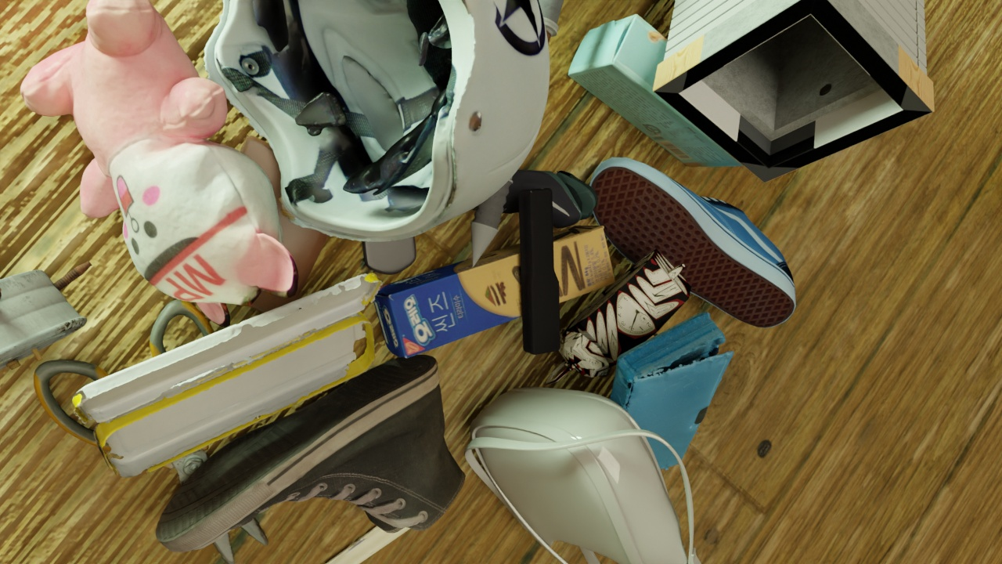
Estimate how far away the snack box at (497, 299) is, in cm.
61.9
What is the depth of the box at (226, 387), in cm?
51.3
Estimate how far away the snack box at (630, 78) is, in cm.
65.5
